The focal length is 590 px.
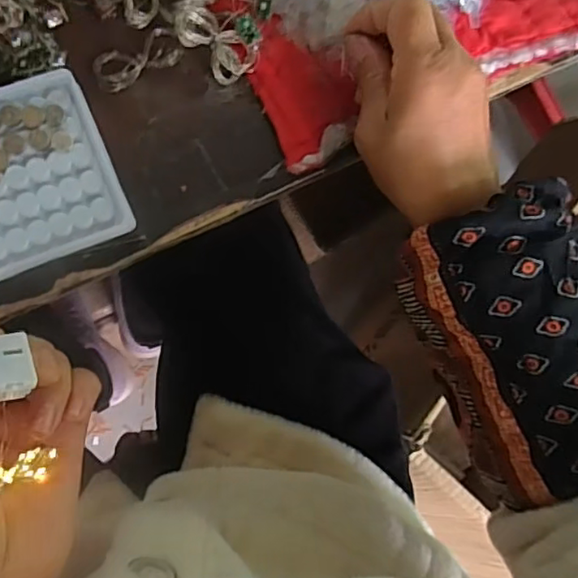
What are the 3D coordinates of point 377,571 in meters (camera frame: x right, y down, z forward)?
(0.052, 0.172, 0.372)

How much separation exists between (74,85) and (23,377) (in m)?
0.164

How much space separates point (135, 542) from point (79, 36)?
0.931 ft

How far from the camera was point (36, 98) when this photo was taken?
301 millimetres

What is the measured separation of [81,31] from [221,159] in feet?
0.362

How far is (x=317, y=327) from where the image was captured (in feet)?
1.565

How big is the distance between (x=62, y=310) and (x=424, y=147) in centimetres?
59.8

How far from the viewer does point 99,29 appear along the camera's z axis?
330 mm

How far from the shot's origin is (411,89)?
291 mm

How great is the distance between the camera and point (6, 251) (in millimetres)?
292

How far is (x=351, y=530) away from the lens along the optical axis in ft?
1.271

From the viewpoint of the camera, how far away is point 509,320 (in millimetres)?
306

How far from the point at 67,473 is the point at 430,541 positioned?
0.835 feet

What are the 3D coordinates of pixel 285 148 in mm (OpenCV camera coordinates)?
(-4, -84, 349)

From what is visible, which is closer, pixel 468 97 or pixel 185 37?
pixel 468 97

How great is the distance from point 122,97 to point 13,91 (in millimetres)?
60

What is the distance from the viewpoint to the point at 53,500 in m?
0.269

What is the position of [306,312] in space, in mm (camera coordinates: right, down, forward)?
(12, 19, 482)

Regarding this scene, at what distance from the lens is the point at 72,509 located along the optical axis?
276 millimetres

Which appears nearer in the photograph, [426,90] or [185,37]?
[426,90]
